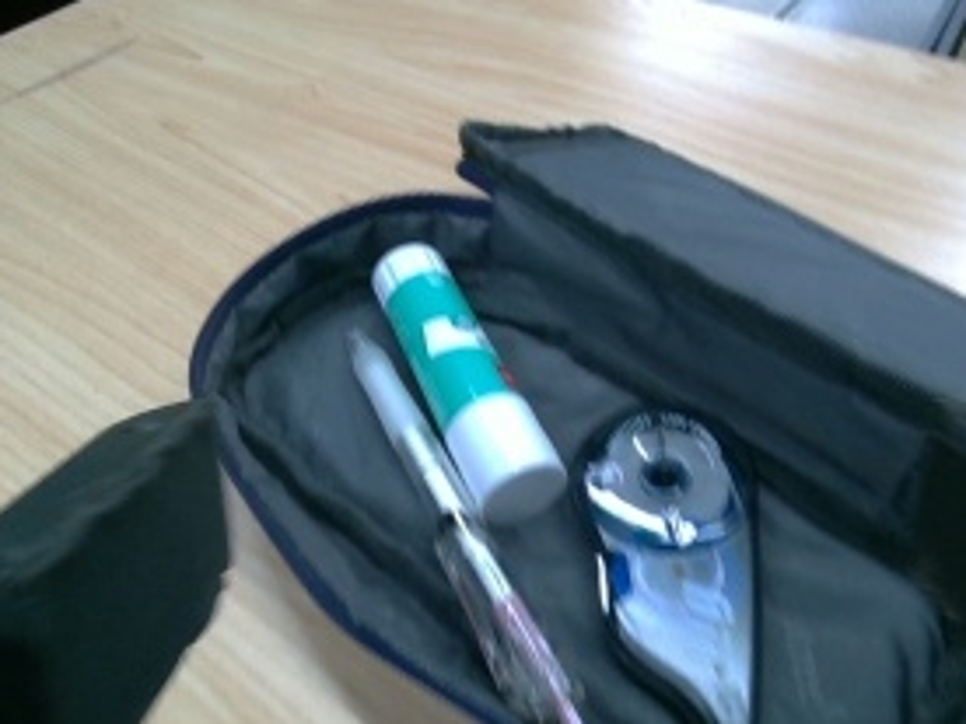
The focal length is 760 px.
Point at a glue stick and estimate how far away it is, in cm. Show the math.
Position in the image: (509, 466)
Opposite edges: (427, 402), (498, 363)
Apparent span = sqrt((498 - 427)^2 + (402 - 363)^2) = 81 px
Real span ≈ 2.2 cm
Depth = focal length * real span / apparent span = 760 * 2.2 / 81 = 20.6 cm
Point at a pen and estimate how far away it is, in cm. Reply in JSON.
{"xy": [530, 680], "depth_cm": 17.4}
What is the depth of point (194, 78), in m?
0.394
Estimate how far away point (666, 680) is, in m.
0.177
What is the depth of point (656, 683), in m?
0.178
